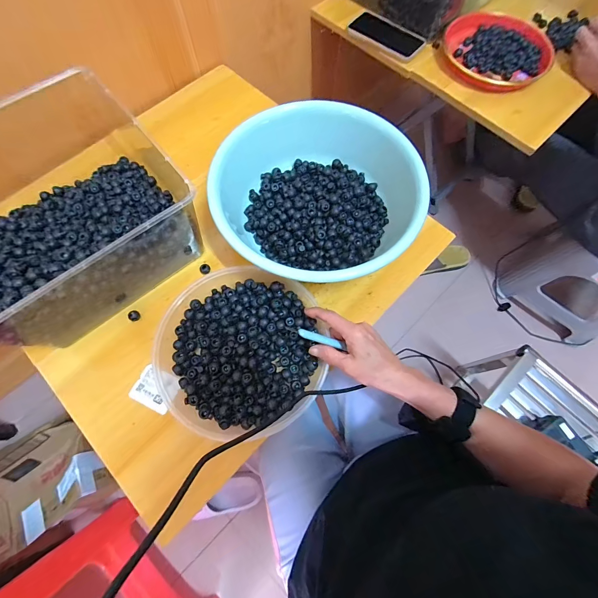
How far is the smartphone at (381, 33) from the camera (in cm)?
66.4
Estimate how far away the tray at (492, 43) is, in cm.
64.5
